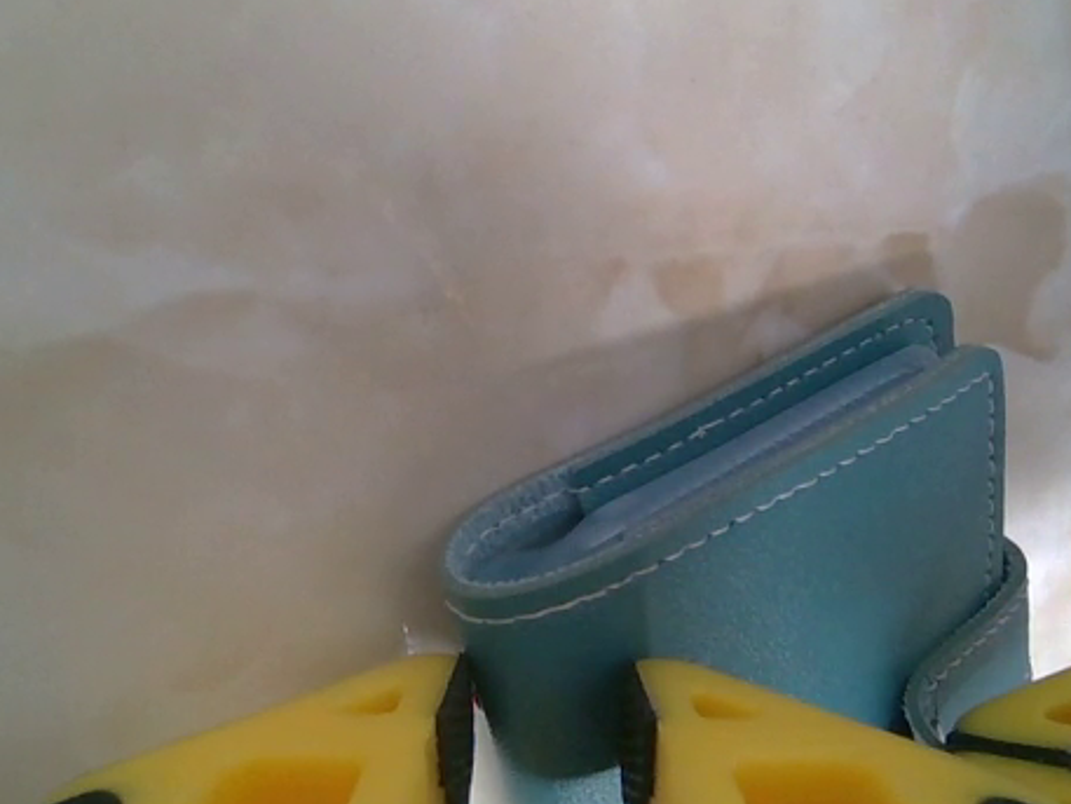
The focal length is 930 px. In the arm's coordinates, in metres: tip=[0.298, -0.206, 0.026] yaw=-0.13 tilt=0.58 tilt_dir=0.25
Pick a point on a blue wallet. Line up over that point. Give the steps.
Blue wallet: at (795, 537)
Spot straight below the gripper: (550, 700)
Offset right in the picture: about 0.027 m
Offset up in the picture: about 0.014 m
Picture right, in the arm's axes = (cos(yaw), sin(yaw)) = (cos(-0.13), sin(-0.13)) = (0.992, -0.130)
Picture up, in the arm's axes = (-sin(yaw), cos(yaw)) = (0.130, 0.992)
Move = offset right * picture right + offset up * picture up = 0.027 * (0.992, -0.130) + 0.014 * (0.130, 0.992) = (0.029, 0.010) m
New position = tip + move = (0.298, -0.206) + (0.029, 0.010) = (0.327, -0.196) m
Length of the move = sqrt(0.029^2 + 0.010^2) = 0.031 m
Lined up before moving (within 0.02 m)? 0.031 >= 0.02, so no
